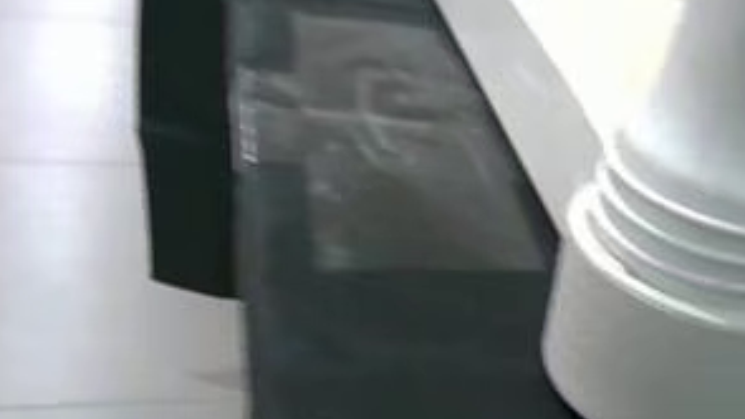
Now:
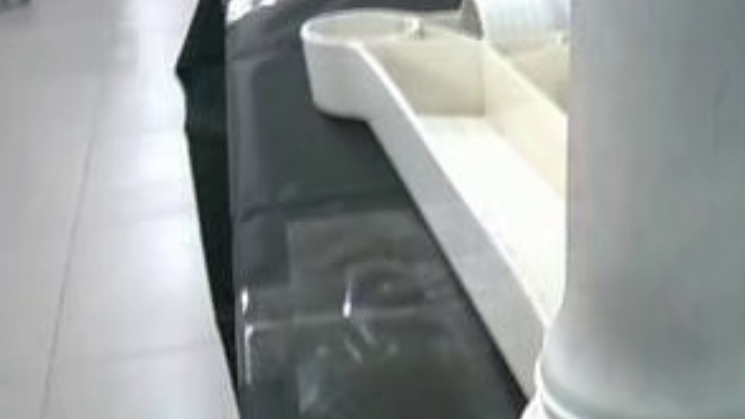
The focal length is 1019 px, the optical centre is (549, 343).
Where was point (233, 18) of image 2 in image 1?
out of view
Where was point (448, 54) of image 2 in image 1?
out of view
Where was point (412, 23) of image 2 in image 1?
out of view
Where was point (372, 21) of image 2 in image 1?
out of view
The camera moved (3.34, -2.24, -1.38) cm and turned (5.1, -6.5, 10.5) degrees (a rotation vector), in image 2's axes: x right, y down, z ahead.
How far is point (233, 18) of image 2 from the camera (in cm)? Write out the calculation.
In image 1: out of view, so can't triangulate
Estimated depth: about 61.1 cm
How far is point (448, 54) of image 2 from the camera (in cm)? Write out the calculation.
In image 1: out of view, so can't triangulate
Estimated depth: about 40.0 cm
